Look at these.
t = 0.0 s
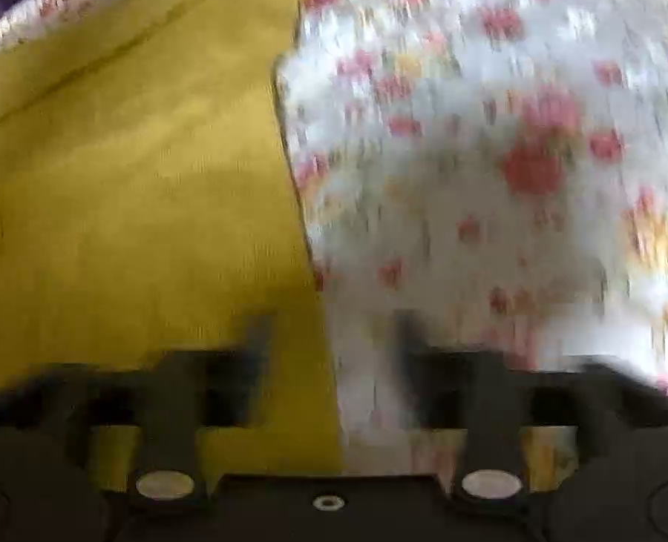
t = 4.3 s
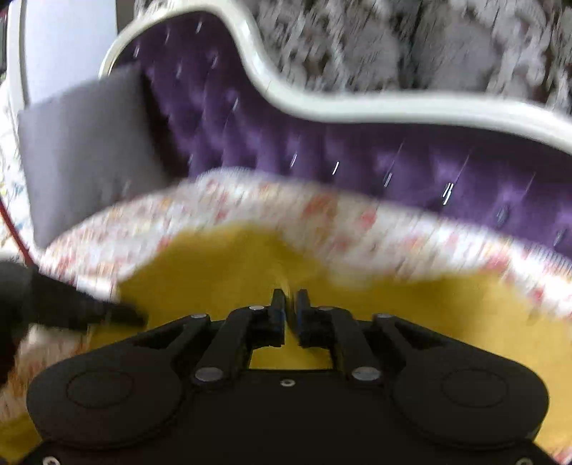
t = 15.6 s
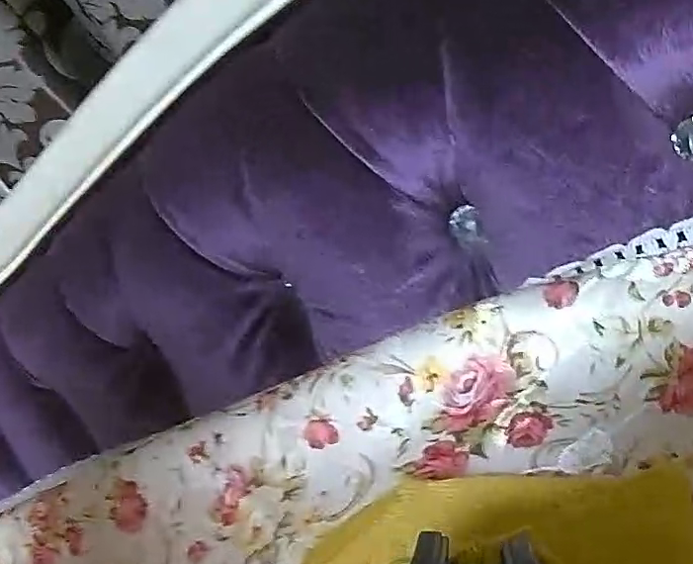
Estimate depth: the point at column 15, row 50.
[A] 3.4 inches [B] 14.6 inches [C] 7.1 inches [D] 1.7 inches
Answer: [B]
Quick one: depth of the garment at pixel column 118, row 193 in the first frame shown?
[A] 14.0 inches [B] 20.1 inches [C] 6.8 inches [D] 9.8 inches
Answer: [D]
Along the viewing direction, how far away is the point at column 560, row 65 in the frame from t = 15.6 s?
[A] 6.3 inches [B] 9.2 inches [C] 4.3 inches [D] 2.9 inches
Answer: [B]
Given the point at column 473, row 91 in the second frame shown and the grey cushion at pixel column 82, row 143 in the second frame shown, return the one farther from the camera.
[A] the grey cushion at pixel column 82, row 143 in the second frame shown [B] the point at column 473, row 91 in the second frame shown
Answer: [A]
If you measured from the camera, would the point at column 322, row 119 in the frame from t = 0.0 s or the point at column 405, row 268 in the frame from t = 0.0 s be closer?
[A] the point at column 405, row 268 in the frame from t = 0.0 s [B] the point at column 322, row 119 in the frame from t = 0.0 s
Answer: [A]
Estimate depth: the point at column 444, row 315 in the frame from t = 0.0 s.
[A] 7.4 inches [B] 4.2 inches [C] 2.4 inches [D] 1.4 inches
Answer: [A]
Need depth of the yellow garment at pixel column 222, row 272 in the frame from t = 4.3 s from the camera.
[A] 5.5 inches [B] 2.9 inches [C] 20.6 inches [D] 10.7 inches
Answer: [D]
